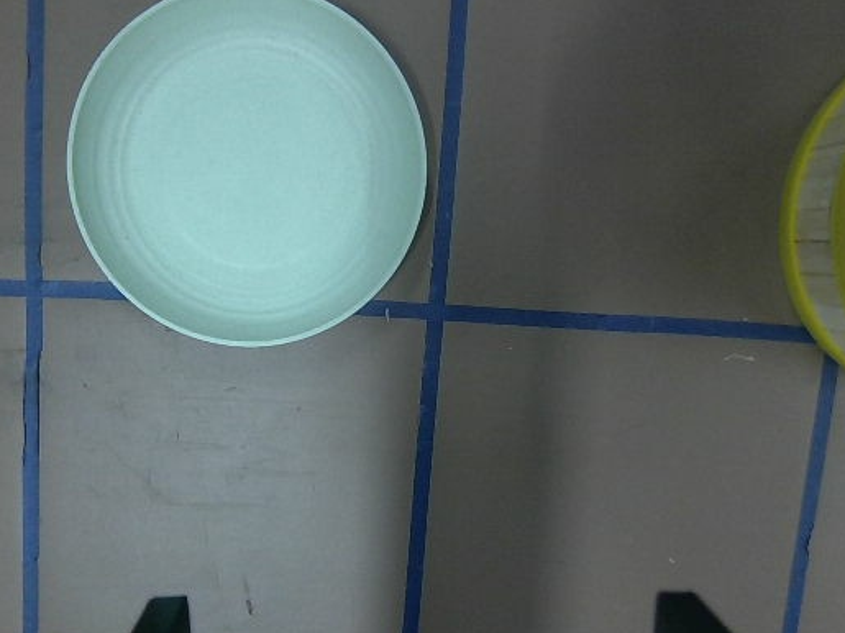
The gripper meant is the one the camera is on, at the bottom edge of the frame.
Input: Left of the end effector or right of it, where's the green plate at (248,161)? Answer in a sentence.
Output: From the hand's current position, the green plate at (248,161) is to the left.
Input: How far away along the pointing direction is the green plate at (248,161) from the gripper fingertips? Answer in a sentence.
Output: Only counting the approach direction, the green plate at (248,161) is forward of the fingertip plane by 29.8 centimeters.
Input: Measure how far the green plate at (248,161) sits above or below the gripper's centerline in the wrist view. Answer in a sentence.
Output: According to the wrist camera, the green plate at (248,161) sits relative to the claw's center line at 13.1 centimeters up.
